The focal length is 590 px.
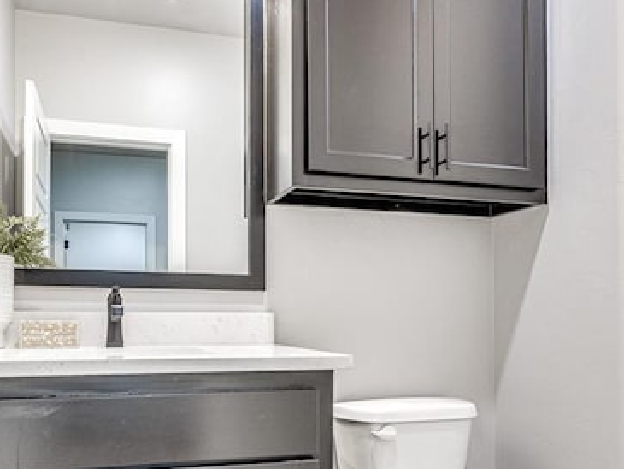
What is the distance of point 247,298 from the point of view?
5.99 ft

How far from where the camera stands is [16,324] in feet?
5.12

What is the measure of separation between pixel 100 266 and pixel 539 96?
141 centimetres

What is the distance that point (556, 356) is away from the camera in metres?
1.83

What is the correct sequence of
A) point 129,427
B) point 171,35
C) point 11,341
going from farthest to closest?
point 171,35
point 11,341
point 129,427

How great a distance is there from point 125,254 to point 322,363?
0.75 meters

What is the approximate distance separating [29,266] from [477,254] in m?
1.45

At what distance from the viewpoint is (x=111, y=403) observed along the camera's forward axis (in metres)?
1.13

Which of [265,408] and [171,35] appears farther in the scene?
[171,35]

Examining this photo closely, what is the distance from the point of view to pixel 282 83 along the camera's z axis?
1741 mm

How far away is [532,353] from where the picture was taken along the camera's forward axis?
1924 millimetres

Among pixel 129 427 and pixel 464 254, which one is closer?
pixel 129 427

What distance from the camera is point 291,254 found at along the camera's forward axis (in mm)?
1890

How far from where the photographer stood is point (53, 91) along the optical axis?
5.65 feet

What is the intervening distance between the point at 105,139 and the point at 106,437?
37.2 inches

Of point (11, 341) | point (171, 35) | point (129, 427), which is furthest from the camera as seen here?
point (171, 35)

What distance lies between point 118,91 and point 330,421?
115 cm

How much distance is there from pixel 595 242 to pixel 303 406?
1.01m

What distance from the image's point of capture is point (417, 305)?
6.63ft

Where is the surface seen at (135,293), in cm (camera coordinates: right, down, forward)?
(-52, 17, 171)

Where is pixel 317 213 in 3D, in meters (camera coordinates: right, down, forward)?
(0.01, -0.06, 1.93)

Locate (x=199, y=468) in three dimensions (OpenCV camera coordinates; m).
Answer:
(-0.23, 0.48, 1.18)
